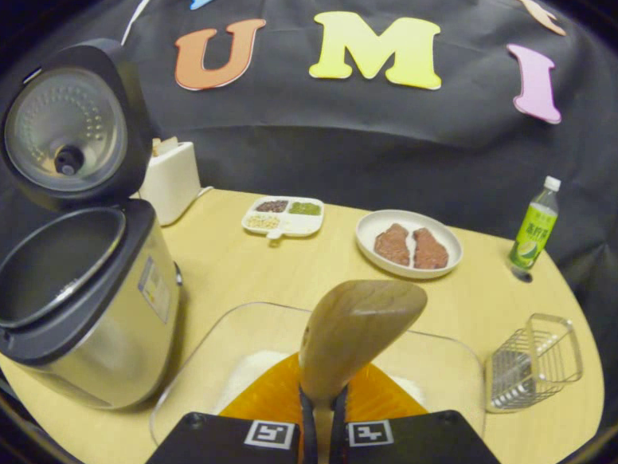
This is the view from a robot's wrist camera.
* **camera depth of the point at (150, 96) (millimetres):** 611
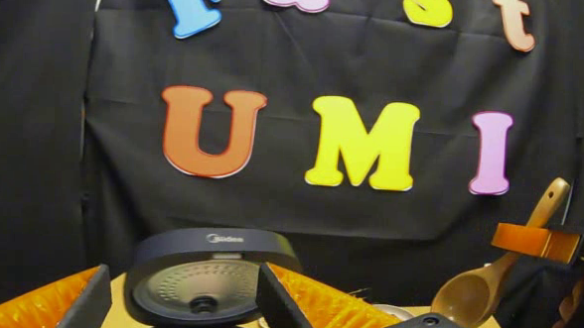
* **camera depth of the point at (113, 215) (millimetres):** 915
